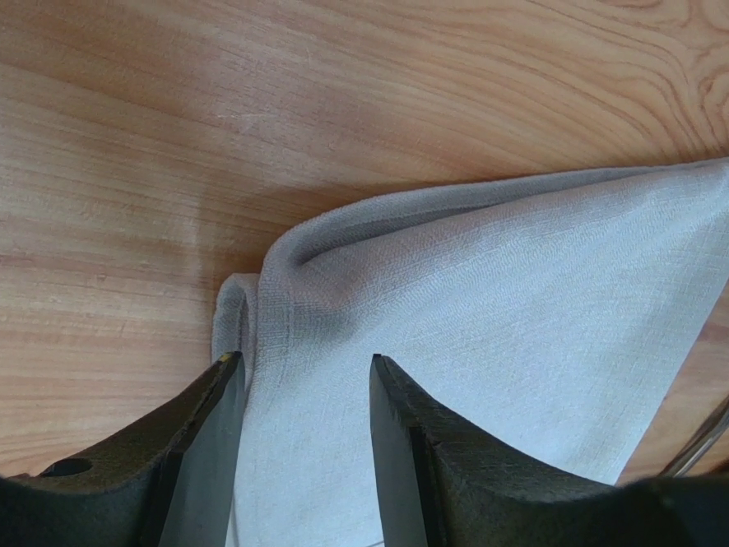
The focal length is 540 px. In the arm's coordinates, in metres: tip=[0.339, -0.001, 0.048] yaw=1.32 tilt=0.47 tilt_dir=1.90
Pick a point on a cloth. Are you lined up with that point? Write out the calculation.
Cloth: pixel (530, 285)
Where the gripper would land: (270, 308)
Error right in the image: about 0.123 m
Error up in the image: about -0.027 m (measured in the arm's xy plane; from this camera angle, the point appears above the landing spot)
Image right, in the arm's axes = (cos(yaw), sin(yaw)) = (cos(1.32), sin(1.32)) = (0.248, 0.969)
Image up, in the arm's axes = (-sin(yaw), cos(yaw)) = (-0.969, 0.248)
Move = error right * image right + error up * image up = 0.123 * (0.248, 0.969) + (-0.027) * (-0.969, 0.248) = (0.057, 0.112) m
Target = tip + move = (0.339, -0.001) + (0.057, 0.112) = (0.396, 0.111) m
Length of the move = sqrt(0.057^2 + 0.112^2) = 0.126 m
Lined up (within 0.02 m)? 0.126 >= 0.02, so no
